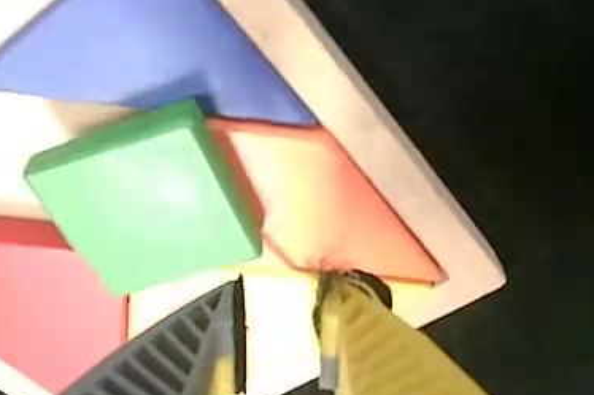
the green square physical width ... 3.5 cm
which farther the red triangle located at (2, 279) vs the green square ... The red triangle
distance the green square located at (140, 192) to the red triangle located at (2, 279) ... 4.8 cm
